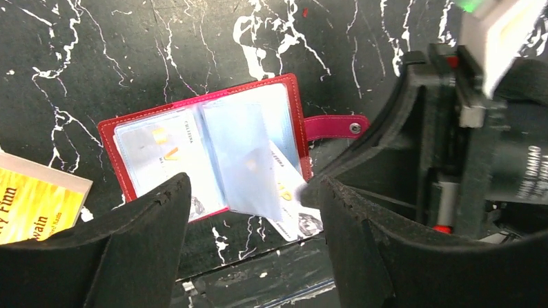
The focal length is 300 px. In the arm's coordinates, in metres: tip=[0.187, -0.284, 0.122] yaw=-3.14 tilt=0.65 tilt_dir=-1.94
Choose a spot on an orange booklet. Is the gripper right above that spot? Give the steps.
Orange booklet: pixel (28, 197)
Spot straight below the gripper: (222, 135)
Gap right in the image ≈ -0.138 m
Gap up in the image ≈ -0.034 m
Image right, in the arm's axes = (cos(yaw), sin(yaw)) = (cos(-3.14), sin(-3.14)) = (-1.000, -0.002)
Image up, in the arm's axes = (-sin(yaw), cos(yaw)) = (0.002, -1.000)
Move = gap right × image right + gap up × image up = -0.138 × (-1.000, -0.002) + (-0.034) × (0.002, -1.000) = (0.138, 0.034) m
New position = tip + move = (0.187, -0.284) + (0.138, 0.034) = (0.325, -0.250) m
Length of the move = √(0.138² + 0.034²) = 0.142 m
Lined up (within 0.02 m)? 0.142 ≥ 0.02, so no
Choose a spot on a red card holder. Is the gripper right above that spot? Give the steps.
Red card holder: pixel (325, 126)
Spot straight below the gripper: (222, 135)
Gap right in the image ≈ 0.091 m
Gap up in the image ≈ 0.002 m
Image right, in the arm's axes = (cos(yaw), sin(yaw)) = (cos(-3.14), sin(-3.14)) = (-1.000, -0.002)
Image up, in the arm's axes = (-sin(yaw), cos(yaw)) = (0.002, -1.000)
Move = gap right × image right + gap up × image up = 0.091 × (-1.000, -0.002) + 0.002 × (0.002, -1.000) = (-0.091, -0.002) m
New position = tip + move = (0.187, -0.284) + (-0.091, -0.002) = (0.096, -0.286) m
Length of the move = √((-0.091)² + (-0.002)²) = 0.091 m
Lined up (within 0.02 m)? 0.091 ≥ 0.02, so no
